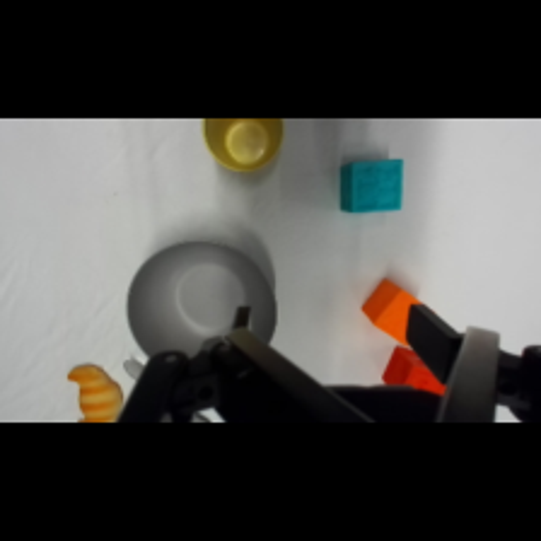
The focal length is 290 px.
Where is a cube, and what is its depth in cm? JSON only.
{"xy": [370, 184], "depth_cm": 32.3}
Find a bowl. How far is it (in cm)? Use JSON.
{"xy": [201, 300], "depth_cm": 39.9}
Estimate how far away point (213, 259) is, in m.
0.384
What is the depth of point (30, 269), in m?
0.387
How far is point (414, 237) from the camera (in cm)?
38.9
